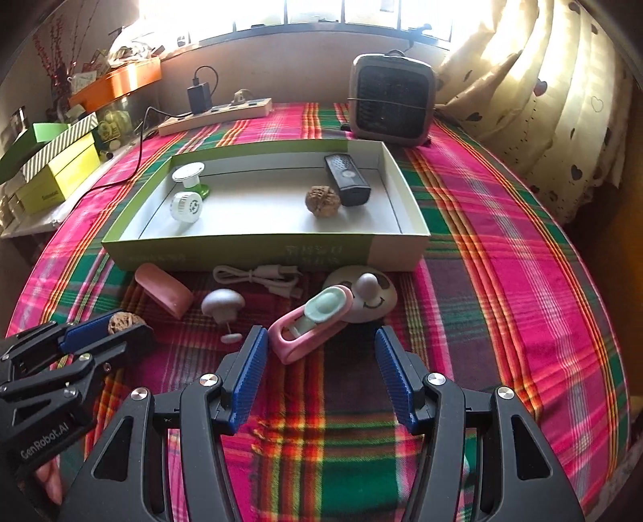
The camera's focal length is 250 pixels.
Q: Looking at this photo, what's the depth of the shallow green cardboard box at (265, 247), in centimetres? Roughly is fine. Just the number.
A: 14
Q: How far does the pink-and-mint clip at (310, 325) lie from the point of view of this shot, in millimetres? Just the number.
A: 119
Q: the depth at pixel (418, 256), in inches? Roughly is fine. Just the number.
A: 6
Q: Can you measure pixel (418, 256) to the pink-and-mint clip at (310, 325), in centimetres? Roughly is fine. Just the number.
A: 8
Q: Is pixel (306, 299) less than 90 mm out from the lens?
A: nope
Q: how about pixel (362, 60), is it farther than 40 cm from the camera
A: nope
